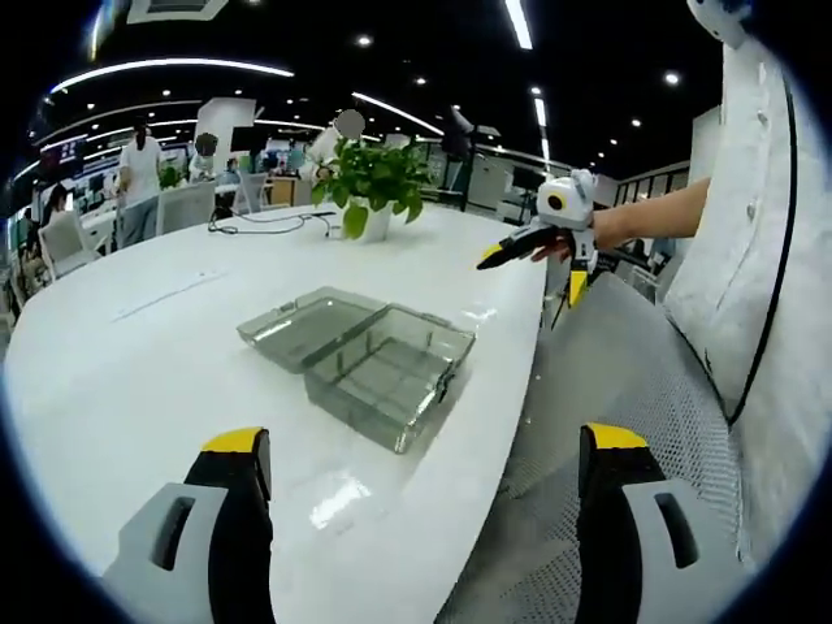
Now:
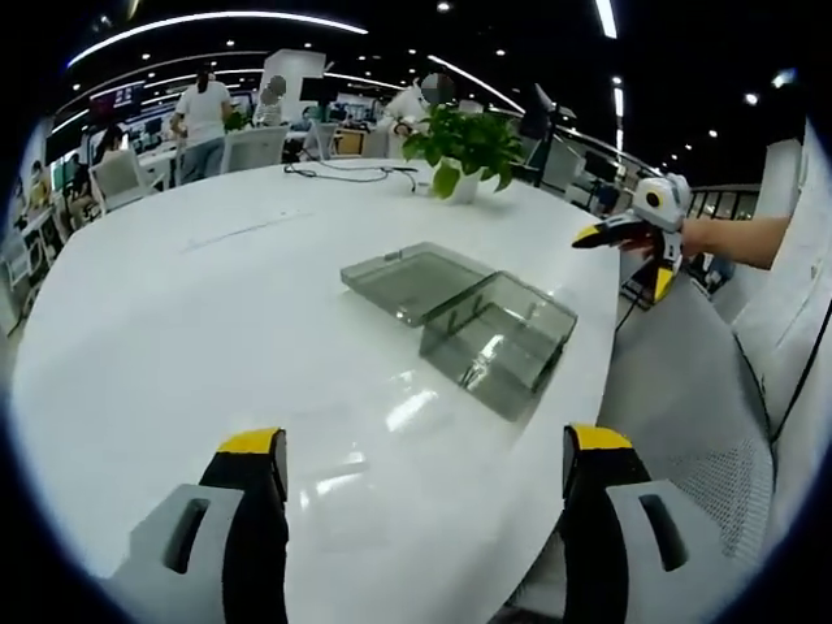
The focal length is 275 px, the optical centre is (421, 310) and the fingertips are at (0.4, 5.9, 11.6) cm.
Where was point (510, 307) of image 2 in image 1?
[409, 339]
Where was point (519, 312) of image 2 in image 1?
[418, 342]
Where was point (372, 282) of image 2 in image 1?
[269, 336]
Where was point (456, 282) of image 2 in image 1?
[349, 323]
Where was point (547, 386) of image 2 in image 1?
[449, 412]
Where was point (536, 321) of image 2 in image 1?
[434, 349]
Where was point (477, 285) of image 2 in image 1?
[365, 323]
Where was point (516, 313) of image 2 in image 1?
[416, 344]
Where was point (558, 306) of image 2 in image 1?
[454, 329]
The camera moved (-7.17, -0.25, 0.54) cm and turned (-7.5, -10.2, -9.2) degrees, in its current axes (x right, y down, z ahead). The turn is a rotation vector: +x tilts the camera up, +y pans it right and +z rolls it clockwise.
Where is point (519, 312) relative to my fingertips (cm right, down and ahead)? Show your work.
Match in image 1: (418, 342)
Lens distortion: too large to triangulate
Depth by eye: about 33.9 cm
Right of the camera: about 12.6 cm
Down from the camera: about 0.3 cm
From the fingertips = (right, down, depth) - fingertips = (12.6, 0.3, 33.9) - (0.4, 5.9, 11.6) = (12.2, -5.6, 22.3) cm
Would closing now pinch that exact spot? no
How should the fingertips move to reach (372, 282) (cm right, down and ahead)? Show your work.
Match in image 1: (269, 336)
Lens distortion: too large to triangulate
Depth by eye: about 29.8 cm
Right of the camera = (x - centre x) * depth / focal length = (372 - 421) * 29.8 / 275 = -5.3 cm
Down from the camera = (y - centre y) * depth / focal length = (282 - 310) * 29.8 / 275 = -3.0 cm
From the fingertips = (right, down, depth) - fingertips = (-5.3, -3.0, 29.8) - (0.4, 5.9, 11.6) = (-5.7, -8.9, 18.2) cm
Would closing now pinch that exact spot? no
